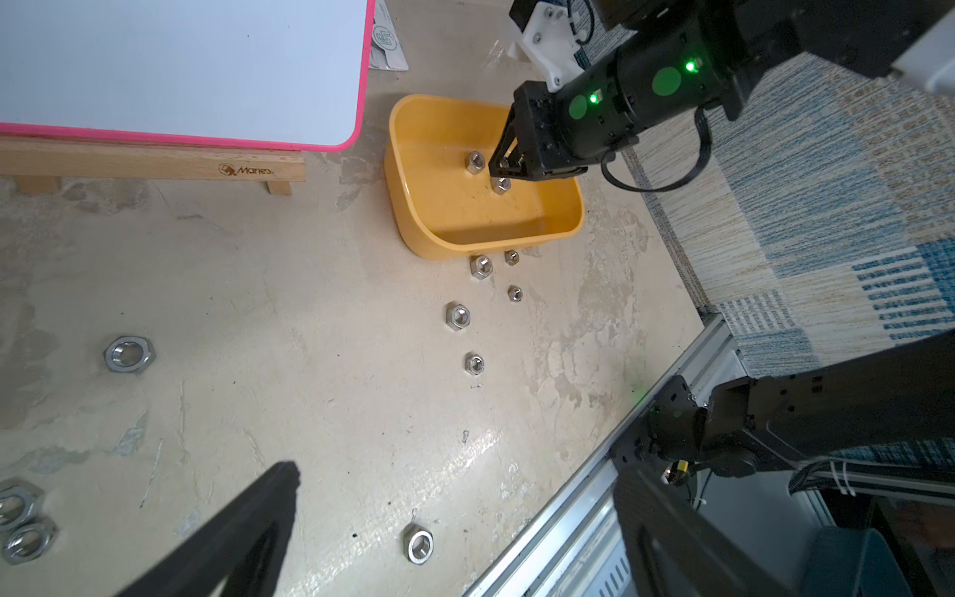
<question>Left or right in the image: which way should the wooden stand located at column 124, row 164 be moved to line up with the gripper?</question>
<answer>right</answer>
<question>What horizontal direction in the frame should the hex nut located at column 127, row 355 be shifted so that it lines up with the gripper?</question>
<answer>right</answer>
